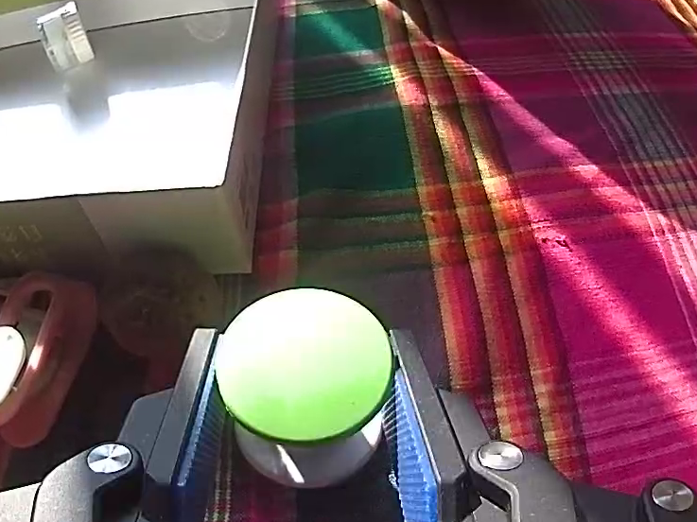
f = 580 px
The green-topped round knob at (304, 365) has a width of 32 mm.
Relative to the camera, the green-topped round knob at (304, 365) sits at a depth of 104 mm.
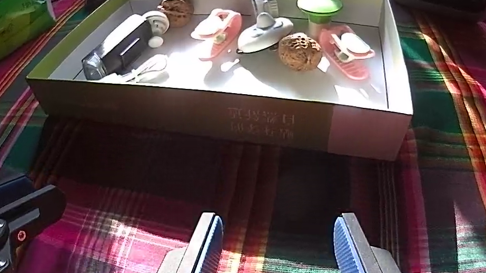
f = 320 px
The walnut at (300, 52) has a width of 29 mm.
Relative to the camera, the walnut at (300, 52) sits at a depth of 198 mm.
